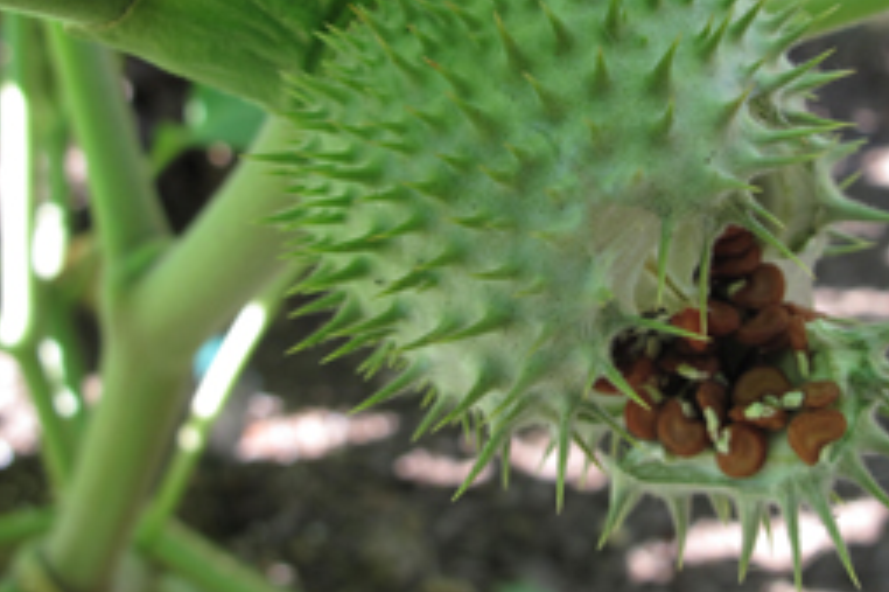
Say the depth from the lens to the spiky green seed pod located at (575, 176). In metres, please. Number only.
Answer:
0.115
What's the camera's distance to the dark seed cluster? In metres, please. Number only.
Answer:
0.128
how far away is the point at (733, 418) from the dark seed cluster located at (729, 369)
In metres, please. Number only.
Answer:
0.005
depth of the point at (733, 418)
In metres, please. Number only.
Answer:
0.125
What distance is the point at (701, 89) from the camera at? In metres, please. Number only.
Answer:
0.117
